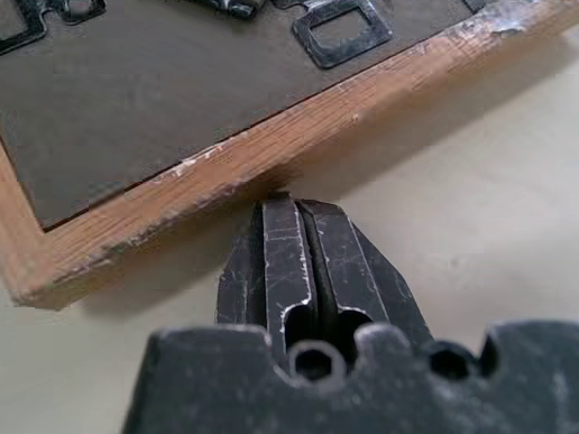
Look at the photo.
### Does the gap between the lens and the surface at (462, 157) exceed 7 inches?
No

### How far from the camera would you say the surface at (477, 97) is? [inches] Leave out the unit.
5.0

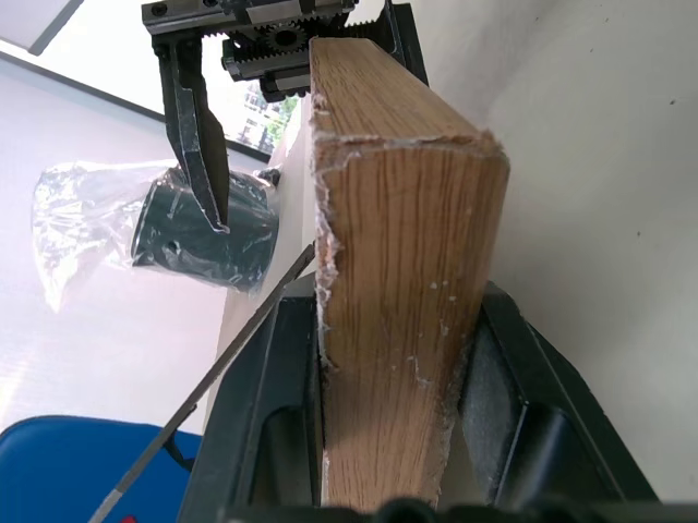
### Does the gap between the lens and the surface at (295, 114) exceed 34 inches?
No

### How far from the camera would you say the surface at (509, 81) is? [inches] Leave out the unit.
6.7

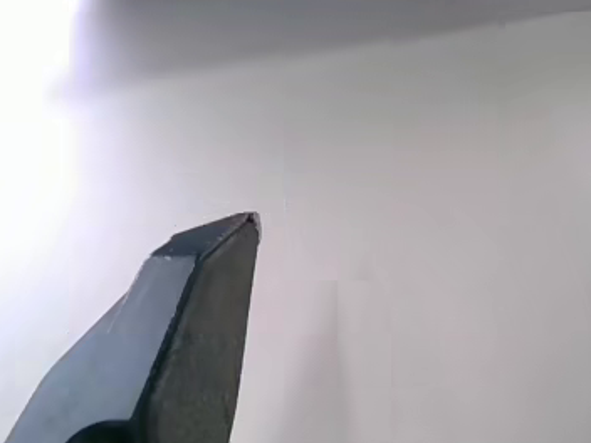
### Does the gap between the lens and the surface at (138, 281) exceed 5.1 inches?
No

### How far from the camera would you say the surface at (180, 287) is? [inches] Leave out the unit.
3.0

